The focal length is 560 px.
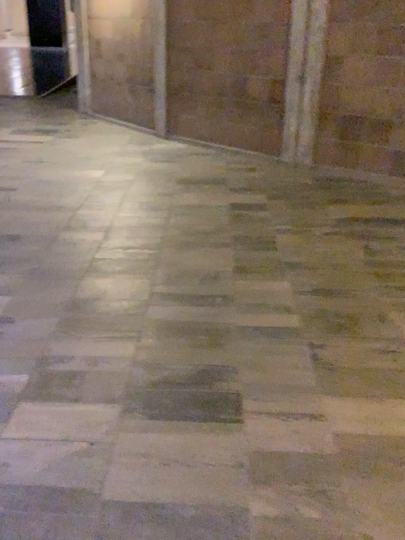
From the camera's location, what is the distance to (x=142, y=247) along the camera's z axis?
3.50 metres

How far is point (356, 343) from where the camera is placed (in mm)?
2541

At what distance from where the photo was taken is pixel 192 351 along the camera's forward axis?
2.47m

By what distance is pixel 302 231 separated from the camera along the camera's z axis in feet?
12.5

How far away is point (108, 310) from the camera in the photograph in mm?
2774

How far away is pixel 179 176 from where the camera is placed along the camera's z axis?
15.9 ft

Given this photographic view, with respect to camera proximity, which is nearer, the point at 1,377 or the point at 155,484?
the point at 155,484

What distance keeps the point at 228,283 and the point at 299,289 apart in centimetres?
38

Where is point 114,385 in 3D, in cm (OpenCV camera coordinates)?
(-35, 46, 222)

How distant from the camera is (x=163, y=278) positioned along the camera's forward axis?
3.11 meters

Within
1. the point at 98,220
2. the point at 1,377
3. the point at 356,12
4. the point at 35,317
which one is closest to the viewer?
the point at 1,377

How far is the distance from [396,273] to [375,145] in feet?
6.73

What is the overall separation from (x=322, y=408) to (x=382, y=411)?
0.73 ft

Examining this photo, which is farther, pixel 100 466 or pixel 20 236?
pixel 20 236

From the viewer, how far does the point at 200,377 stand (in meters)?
2.29

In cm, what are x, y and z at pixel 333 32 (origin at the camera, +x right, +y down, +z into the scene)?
(116, -209, 481)

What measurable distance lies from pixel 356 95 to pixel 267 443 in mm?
3782

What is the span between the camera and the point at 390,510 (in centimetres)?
170

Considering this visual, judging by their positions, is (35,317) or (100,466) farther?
(35,317)

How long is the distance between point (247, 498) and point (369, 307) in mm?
1425

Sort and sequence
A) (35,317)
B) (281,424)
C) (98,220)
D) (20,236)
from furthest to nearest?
(98,220), (20,236), (35,317), (281,424)

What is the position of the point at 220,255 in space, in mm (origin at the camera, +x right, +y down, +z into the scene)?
(113, -93, 3427)

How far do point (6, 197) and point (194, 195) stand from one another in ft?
4.89
